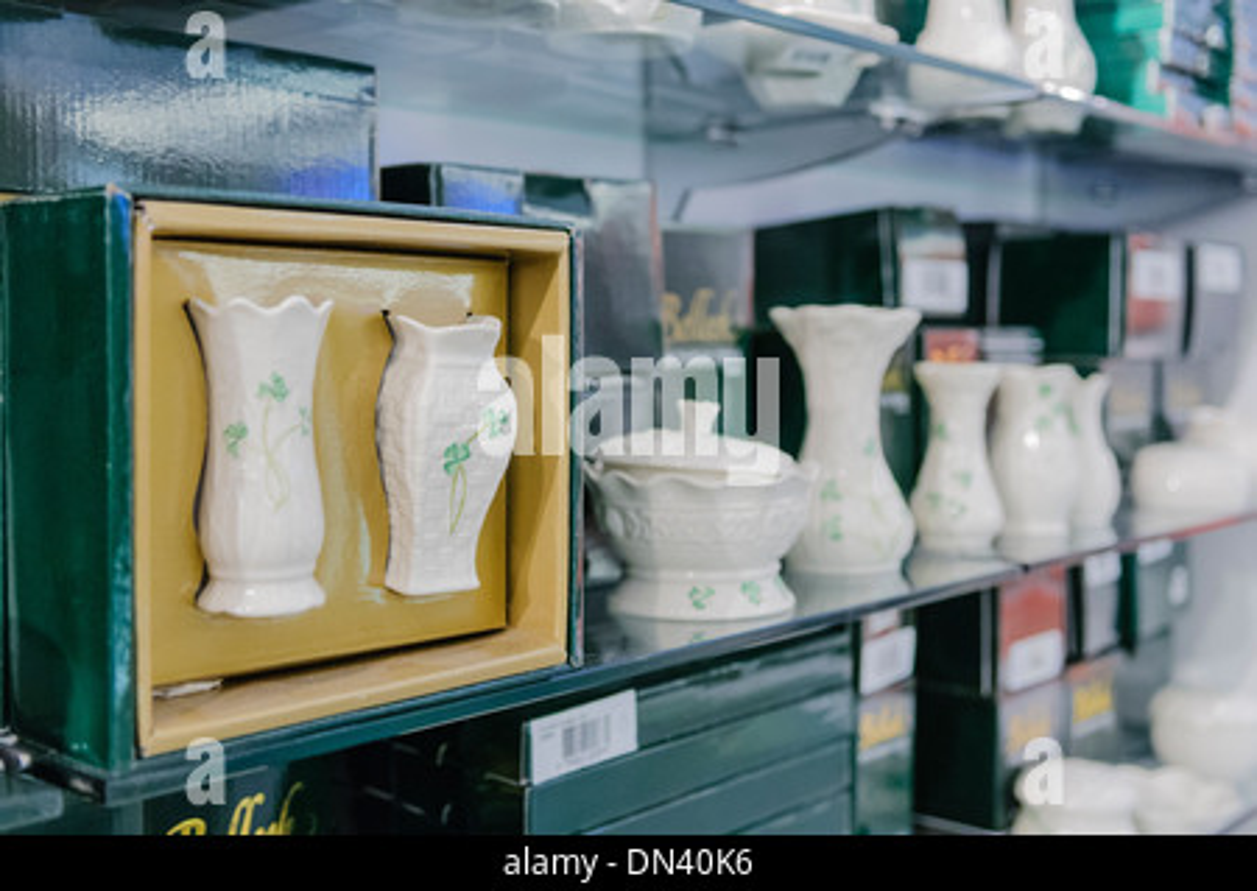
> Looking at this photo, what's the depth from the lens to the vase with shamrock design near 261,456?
~86.1 cm
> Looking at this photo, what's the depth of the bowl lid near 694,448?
~106.4 cm
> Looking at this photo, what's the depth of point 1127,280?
~150.0 cm
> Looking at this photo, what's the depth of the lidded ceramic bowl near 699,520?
~105.6 cm
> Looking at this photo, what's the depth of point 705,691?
~111.2 cm
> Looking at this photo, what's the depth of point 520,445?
~95.7 cm
